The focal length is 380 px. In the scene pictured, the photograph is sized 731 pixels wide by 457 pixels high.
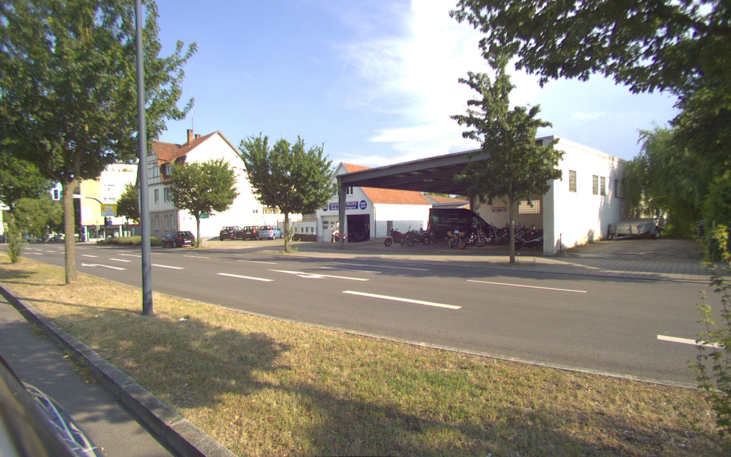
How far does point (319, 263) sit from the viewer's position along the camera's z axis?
17.3 meters

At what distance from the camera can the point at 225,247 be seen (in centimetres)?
3380

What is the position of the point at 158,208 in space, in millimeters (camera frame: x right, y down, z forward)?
(-23140, -2137, 43676)

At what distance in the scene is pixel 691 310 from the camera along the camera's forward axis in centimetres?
678

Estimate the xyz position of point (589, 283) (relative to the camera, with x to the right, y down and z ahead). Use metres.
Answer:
(6.12, 1.47, 10.11)

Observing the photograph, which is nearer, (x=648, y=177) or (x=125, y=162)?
(x=125, y=162)

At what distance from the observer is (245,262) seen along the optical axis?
59.7 ft

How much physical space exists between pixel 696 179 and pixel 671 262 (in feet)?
35.1

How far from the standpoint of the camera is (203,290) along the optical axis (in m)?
9.49

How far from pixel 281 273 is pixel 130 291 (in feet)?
17.5

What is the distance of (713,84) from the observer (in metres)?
2.60

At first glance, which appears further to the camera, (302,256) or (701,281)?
(302,256)

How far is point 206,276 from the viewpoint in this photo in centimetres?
1261

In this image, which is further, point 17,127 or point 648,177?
point 648,177

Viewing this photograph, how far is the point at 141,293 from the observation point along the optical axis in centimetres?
834

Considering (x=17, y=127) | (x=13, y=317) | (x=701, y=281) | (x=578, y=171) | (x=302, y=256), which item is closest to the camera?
(x=13, y=317)

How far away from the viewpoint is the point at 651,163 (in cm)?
2185

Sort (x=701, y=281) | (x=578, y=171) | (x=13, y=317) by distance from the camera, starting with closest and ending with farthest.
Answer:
(x=13, y=317) < (x=701, y=281) < (x=578, y=171)

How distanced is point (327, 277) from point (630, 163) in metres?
20.1

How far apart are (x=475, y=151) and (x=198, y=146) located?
33745 millimetres

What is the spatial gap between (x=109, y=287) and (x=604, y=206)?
2338 centimetres

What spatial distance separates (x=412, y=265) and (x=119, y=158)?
10829 mm

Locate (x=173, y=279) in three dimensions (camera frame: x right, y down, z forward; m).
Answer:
(-5.66, 1.55, 11.55)
